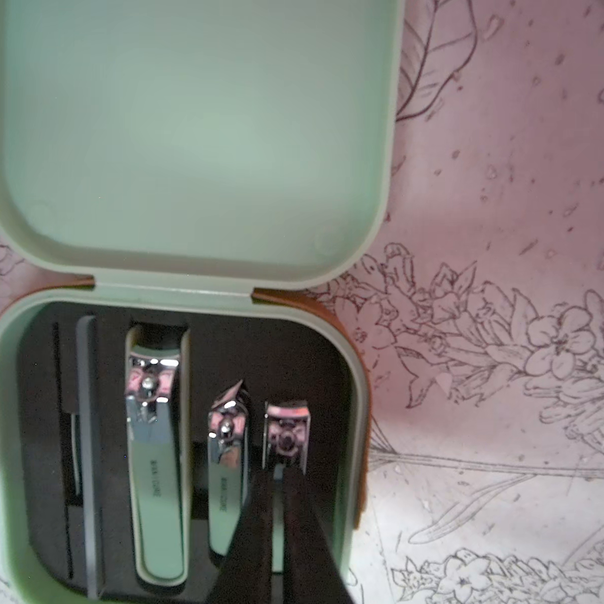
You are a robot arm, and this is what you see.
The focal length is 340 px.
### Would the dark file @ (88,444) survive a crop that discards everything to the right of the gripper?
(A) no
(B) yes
B

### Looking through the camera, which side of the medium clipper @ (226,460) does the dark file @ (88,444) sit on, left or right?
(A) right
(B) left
B

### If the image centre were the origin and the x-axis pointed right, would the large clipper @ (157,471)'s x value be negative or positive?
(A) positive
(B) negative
B

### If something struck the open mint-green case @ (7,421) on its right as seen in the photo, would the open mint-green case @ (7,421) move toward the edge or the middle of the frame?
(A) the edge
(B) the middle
A

